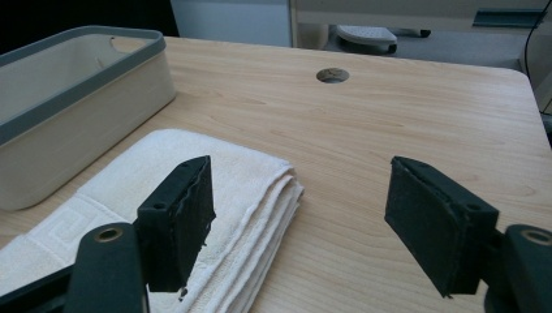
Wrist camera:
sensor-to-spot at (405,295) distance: 7.4 inches.
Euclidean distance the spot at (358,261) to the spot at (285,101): 9.3 inches.
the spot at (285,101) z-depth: 15.1 inches.
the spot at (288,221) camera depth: 8.6 inches.
